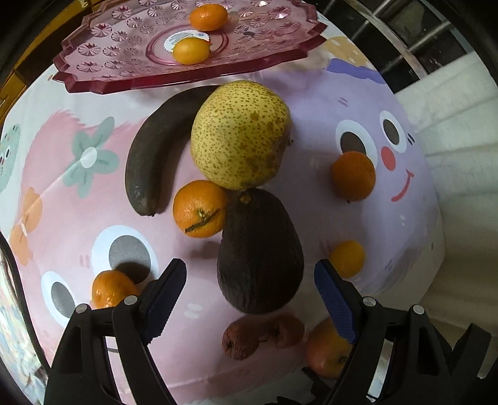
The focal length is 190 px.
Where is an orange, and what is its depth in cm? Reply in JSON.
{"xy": [200, 209], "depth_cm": 11.5}
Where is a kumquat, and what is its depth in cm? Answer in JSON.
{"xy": [190, 51], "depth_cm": 12.5}
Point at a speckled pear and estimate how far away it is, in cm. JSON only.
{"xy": [239, 133], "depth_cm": 9.1}
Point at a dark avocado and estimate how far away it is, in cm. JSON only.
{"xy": [260, 252], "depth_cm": 10.1}
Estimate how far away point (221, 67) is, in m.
0.09
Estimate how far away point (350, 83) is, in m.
0.19
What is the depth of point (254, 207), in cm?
10.7
